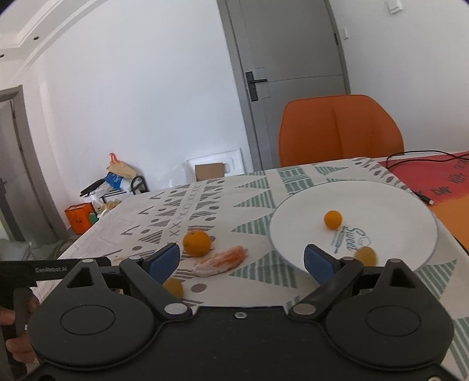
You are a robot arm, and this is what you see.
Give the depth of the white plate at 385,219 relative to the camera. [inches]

~9.6 in

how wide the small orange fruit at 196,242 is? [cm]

~3.8 cm

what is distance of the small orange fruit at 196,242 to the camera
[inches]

~10.9 in

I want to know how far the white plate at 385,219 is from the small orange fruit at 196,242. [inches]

~10.0 in

